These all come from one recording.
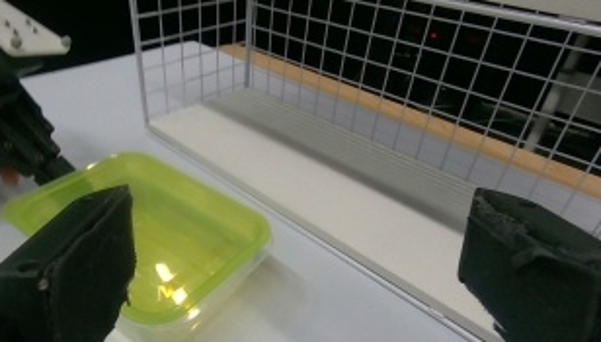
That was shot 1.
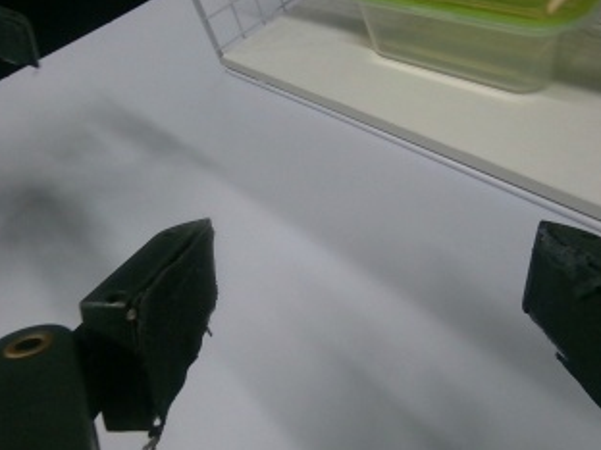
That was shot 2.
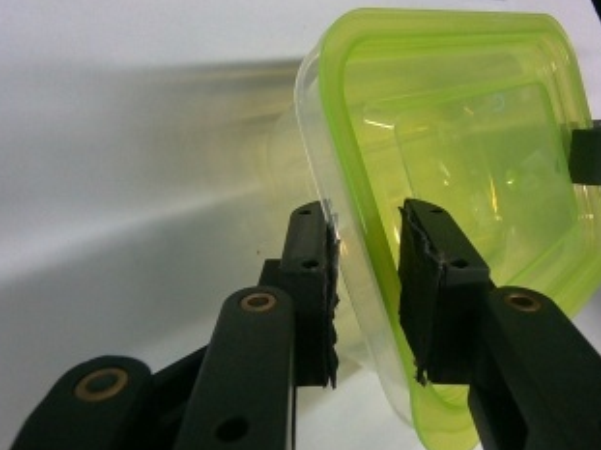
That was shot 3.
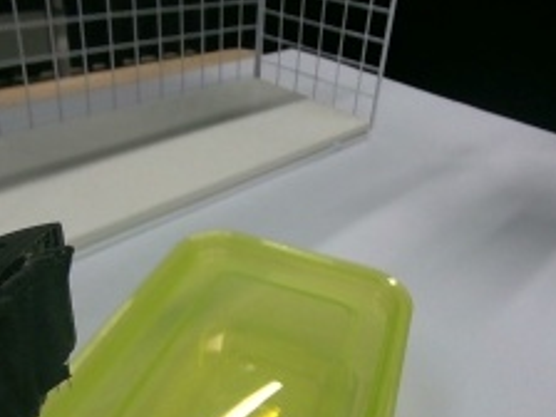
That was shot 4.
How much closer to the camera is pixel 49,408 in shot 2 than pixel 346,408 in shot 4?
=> 18.7 cm
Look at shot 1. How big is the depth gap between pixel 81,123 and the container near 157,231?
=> about 14.4 cm
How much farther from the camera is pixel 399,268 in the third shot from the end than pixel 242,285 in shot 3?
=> 7.1 cm
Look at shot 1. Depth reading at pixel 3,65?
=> about 26.1 cm
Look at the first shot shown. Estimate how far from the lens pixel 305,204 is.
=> about 35.6 cm
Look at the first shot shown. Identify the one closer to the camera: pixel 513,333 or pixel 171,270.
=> pixel 513,333
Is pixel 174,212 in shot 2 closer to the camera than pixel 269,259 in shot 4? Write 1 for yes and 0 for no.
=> 1
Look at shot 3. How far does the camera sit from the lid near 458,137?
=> about 17.4 cm
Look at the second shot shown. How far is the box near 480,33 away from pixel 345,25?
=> about 13.9 cm
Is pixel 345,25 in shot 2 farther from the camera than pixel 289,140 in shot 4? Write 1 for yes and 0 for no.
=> 0
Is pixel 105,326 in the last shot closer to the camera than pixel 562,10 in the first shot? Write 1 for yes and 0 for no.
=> 0
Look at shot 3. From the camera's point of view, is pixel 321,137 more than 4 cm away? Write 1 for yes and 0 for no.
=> 1
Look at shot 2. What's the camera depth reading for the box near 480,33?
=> about 22.8 cm
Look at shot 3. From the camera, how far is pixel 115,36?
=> about 13.2 cm
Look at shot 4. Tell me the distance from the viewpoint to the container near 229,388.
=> about 24.5 cm
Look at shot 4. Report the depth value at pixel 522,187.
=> about 45.8 cm
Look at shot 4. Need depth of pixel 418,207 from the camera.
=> about 41.1 cm
